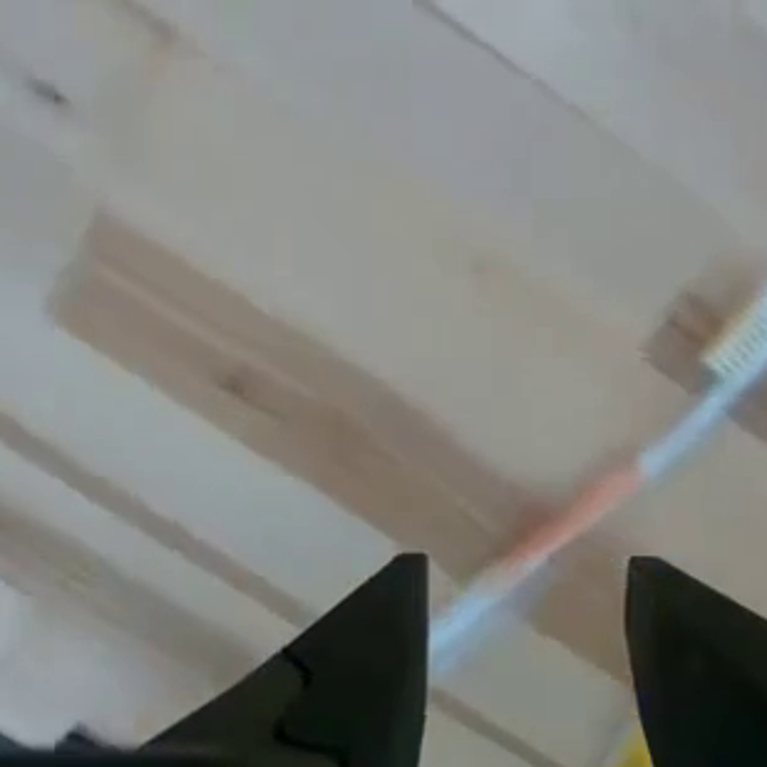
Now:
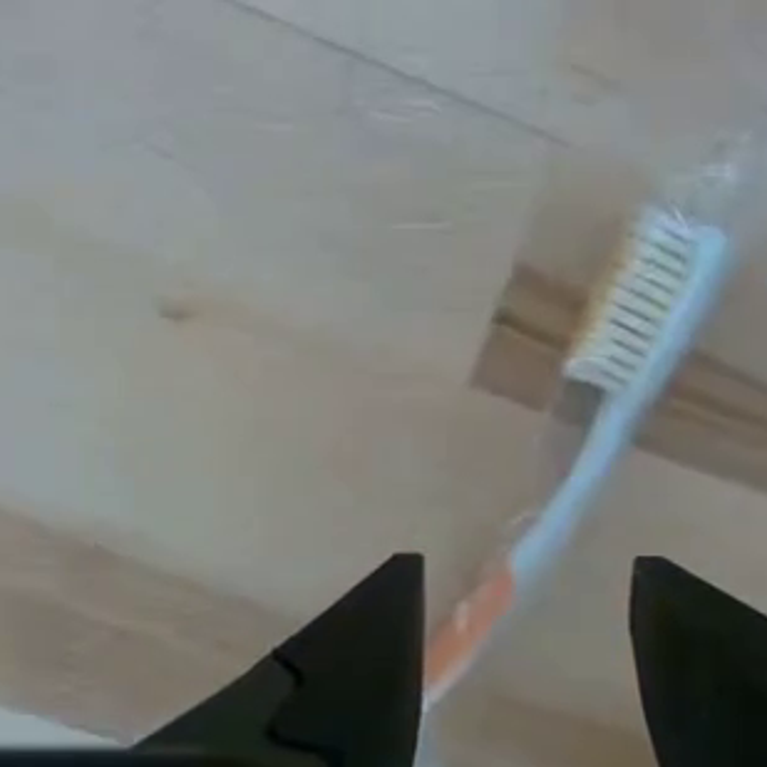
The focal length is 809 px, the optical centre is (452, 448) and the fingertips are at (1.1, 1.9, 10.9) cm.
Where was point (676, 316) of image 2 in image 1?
out of view
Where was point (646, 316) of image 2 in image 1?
[756, 342]
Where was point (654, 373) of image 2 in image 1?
[752, 376]
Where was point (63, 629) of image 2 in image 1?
[358, 447]
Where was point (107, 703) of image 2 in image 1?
[371, 499]
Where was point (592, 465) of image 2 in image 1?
[700, 419]
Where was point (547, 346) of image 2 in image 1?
[690, 342]
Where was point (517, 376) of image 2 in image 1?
[667, 354]
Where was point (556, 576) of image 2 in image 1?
[661, 478]
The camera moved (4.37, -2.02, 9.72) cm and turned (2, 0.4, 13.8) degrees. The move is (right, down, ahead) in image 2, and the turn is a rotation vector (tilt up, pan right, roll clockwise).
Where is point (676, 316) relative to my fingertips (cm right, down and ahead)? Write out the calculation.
In image 1: out of view, so can't triangulate
Depth by eye ≈ 13.1 cm
Right of the camera = (x − centre x) × depth / focal length = (676 − 452) × 13.1 / 809 = 3.6 cm
Down from the camera = (y − centre y) × depth / focal length = (316 − 448) × 13.1 / 809 = -2.1 cm
Offset = (right, down, depth) − fingertips = (3.6, -2.1, 13.1) − (1.1, 1.9, 10.9) = (2.5, -4.0, 2.2) cm
Would the fingertips close on that exact spot? no
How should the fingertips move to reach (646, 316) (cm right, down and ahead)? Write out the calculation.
In image 1: (756, 342)
Lens distortion: small
Corrected for the turn = (756, 342) rotated by (-2, -0.4, -13.8) degrees = (718, 302)
Disparity in x = 718 − 646 = 72 px
Pixels from centre = 718 − 452 = 266 px
Depth = (focal length × move right − pixels from centre × move ahead) / disparity = (809 × 4.37 − 266 × 9.72) / 72 = (3535.33 − 2585.52) / 72 = 949.81 / 72 = 13.2 cm
Right of the camera = (x − centre x) × depth / focal length = (646 − 452) × 13.2 / 809 = 3.2 cm
Down from the camera = (y − centre y) × depth / focal length = (316 − 448) × 13.2 / 809 = -2.2 cm
Offset = (right, down, depth) − fingertips = (3.2, -2.2, 13.2) − (1.1, 1.9, 10.9) = (2.1, -4.1, 2.3) cm
Would the fingertips close on that exact spot? no
